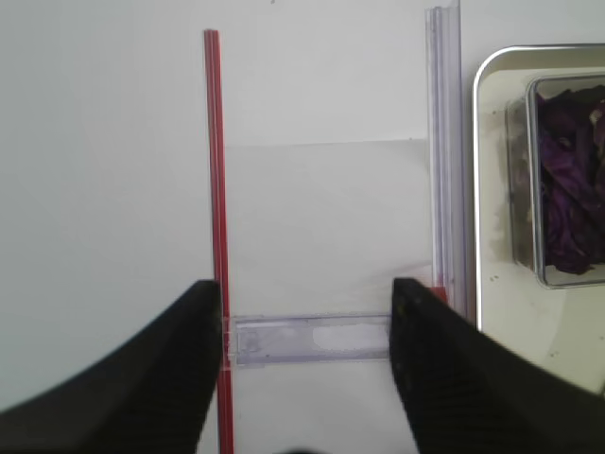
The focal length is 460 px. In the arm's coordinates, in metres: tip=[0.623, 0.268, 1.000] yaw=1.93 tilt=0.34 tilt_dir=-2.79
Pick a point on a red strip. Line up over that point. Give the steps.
Red strip: at (211, 35)
Going straight down, the gripper lands at: (301, 233)
Offset right in the picture: about -0.065 m
Offset up in the picture: about 0.144 m
Picture right, in the arm's axes = (cos(yaw), sin(yaw)) = (cos(1.93), sin(1.93)) = (-0.352, 0.936)
Picture up, in the arm's axes = (-sin(yaw), cos(yaw)) = (-0.936, -0.352)
Move = offset right * picture right + offset up * picture up = -0.065 * (-0.352, 0.936) + 0.144 * (-0.936, -0.352) = (-0.112, -0.112) m
New position = tip + move = (0.623, 0.268) + (-0.112, -0.112) = (0.511, 0.156) m
Length of the move = sqrt((-0.112)^2 + (-0.112)^2) = 0.158 m
Lined up before the move (within 0.02 m)? 0.158 >= 0.02, so no
